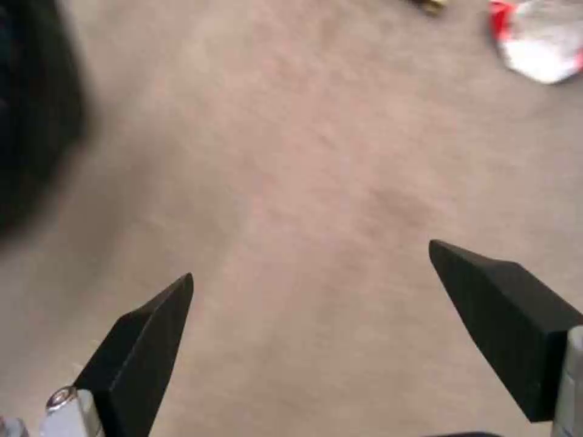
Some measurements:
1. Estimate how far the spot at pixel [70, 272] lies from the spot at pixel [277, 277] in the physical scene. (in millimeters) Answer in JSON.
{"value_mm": 264}
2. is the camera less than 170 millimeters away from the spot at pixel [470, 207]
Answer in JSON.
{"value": false}
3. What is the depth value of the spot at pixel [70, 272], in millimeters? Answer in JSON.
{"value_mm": 372}
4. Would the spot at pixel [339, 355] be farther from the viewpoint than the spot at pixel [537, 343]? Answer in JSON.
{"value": true}
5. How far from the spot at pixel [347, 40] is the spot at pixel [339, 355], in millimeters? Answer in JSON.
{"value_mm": 384}
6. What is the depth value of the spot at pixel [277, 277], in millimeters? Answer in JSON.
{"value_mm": 350}
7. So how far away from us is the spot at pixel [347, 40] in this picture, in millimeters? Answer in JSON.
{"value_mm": 501}
